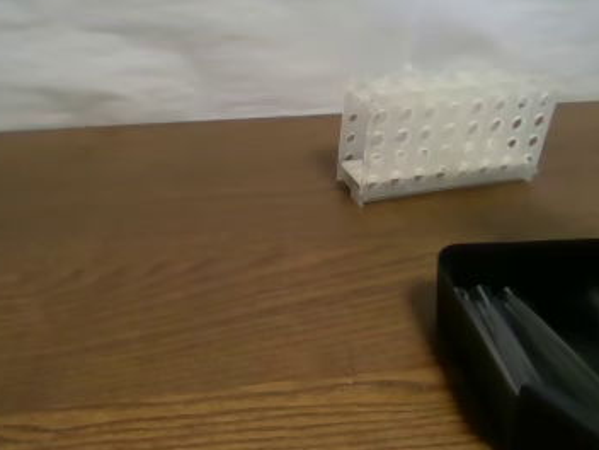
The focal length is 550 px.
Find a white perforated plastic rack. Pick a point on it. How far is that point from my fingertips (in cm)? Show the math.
Where the fingertips would meet: at (237, 417), depth ≈ 9.6 cm
White perforated plastic rack: at (443, 132), depth ≈ 46.3 cm
Ahead = object depth − fingertip depth = 46.3 − 9.6 = 36.7 cm
Right of the fingertips ≈ 17.4 cm
Down from the fingertips ≈ -10.4 cm
Straight-line distance = √(ahead² + right² + down²) = √(36.7² + 17.4² + (-10.4)²) = 41.9 cm
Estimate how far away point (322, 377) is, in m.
0.317
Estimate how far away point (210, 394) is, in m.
0.308
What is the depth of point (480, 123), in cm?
46.3
